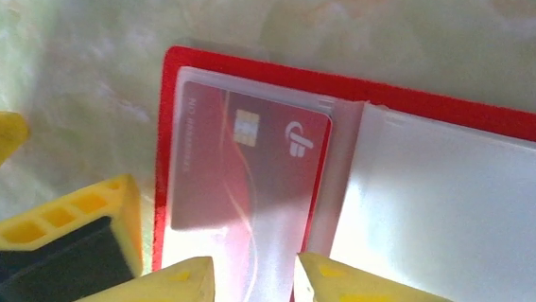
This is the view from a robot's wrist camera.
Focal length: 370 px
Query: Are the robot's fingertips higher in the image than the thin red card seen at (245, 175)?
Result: no
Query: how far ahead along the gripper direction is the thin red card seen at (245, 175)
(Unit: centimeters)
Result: 3.5
